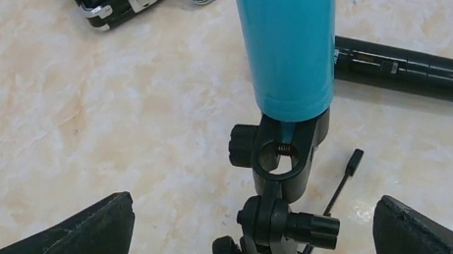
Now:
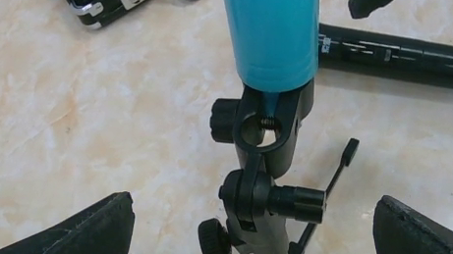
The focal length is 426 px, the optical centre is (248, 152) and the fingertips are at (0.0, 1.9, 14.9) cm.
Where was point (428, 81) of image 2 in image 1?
[433, 94]
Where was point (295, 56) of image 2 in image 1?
[311, 89]
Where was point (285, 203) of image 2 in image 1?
[301, 230]
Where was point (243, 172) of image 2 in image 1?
[261, 199]
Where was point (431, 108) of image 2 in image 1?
[435, 120]
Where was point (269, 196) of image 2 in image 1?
[286, 223]
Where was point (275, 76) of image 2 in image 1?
[292, 108]
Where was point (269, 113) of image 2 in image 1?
[286, 140]
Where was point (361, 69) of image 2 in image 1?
[367, 79]
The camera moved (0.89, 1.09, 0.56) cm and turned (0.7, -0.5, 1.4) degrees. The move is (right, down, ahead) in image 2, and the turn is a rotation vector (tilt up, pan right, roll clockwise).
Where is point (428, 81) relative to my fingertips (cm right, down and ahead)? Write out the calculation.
Match in image 1: (433, 94)
Lens distortion: small
Without the rotation = (433, 94) rotated by (-0.7, 0.5, -1.4) degrees = (436, 95)
Parallax in y = 95 - 81 = 14 px
Pixels from centre = 95 - 152 = -57 px
Depth = (focal length * move down - pixels from centre * move ahead) / parallax = (426 * 1.09 - (-57) * 0.56) / 14 = (464.34 - (-31.92)) / 14 = 496.26 / 14 = 35.4 cm
Right of the camera = (x - centre x) * depth / focal length = (428 - 248) * 35.4 / 426 = 15.0 cm
Down from the camera = (y - centre y) * depth / focal length = (81 - 152) * 35.4 / 426 = -5.9 cm
From the fingertips = (right, down, depth) - fingertips = (15.0, -5.9, 35.4) - (0.0, 1.9, 14.9) = (15.0, -7.8, 20.5) cm
Would the fingertips close on that exact spot? no
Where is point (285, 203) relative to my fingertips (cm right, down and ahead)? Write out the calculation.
Match in image 1: (301, 230)
Lens distortion: small
Without the rotation = (301, 230) rotated by (-0.7, 0.5, -1.4) degrees = (307, 234)
Parallax in y = 234 - 203 = 31 px
Pixels from centre = 234 - 152 = 82 px
Depth = (focal length * move down - pixels from centre * move ahead) / parallax = (426 * 1.09 - 82 * 0.56) / 31 = (464.34 - 45.92) / 31 = 418.42 / 31 = 13.5 cm
Right of the camera = (x - centre x) * depth / focal length = (285 - 248) * 13.5 / 426 = 1.2 cm
Down from the camera = (y - centre y) * depth / focal length = (203 - 152) * 13.5 / 426 = 1.6 cm
From the fingertips = (right, down, depth) - fingertips = (1.2, 1.6, 13.5) - (0.0, 1.9, 14.9) = (1.2, -0.3, -1.4) cm
Would the fingertips close on that exact spot? maybe
